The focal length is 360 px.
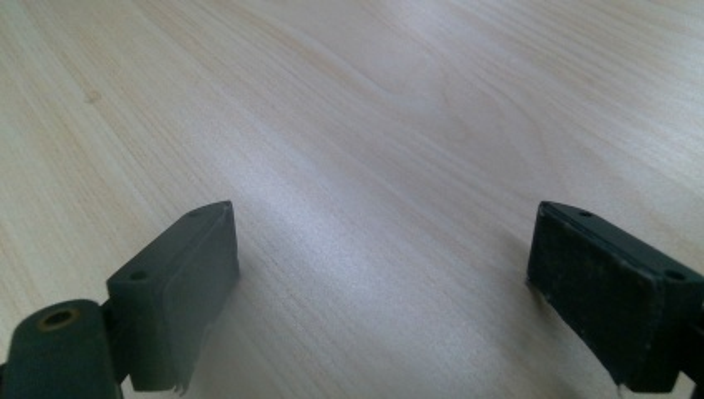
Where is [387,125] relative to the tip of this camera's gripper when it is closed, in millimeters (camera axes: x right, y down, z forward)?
(4, -33, 15)

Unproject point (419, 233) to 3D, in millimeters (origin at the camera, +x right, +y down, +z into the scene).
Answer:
(20, 10, 108)

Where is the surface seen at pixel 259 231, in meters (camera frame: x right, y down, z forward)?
(-0.028, 0.010, 0.109)

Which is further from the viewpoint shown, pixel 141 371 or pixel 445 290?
pixel 445 290

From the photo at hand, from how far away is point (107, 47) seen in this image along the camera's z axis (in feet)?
0.489

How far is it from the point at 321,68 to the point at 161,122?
0.205ft

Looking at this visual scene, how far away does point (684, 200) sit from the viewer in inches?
4.43

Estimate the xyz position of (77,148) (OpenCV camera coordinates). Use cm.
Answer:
(-9.5, -1.7, 12.4)

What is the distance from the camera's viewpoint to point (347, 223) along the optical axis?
110 millimetres

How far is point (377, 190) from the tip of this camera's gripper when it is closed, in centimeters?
1.0

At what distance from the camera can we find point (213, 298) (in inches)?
3.10

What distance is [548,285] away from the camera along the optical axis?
0.090 m

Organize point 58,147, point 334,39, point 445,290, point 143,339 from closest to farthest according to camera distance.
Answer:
point 143,339, point 445,290, point 58,147, point 334,39

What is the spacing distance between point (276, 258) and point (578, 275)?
0.244 feet

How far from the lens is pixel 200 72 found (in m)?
0.141

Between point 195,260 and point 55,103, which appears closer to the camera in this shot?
point 195,260

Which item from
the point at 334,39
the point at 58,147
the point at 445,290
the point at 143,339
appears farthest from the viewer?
the point at 334,39

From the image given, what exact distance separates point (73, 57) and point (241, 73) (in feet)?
0.234

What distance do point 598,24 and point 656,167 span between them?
7.3cm

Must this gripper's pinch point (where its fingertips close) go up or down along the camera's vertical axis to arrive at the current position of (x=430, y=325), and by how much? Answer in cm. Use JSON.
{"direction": "down", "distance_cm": 2.7}

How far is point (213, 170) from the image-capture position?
0.119 m

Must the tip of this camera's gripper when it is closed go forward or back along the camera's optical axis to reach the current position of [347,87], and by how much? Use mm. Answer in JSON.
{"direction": "forward", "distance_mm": 24}

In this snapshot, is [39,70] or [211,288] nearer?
[211,288]

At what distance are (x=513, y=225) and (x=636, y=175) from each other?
47mm

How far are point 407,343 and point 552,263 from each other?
1.58 inches

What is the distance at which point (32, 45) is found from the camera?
14.9 cm

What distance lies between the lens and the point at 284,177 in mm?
118
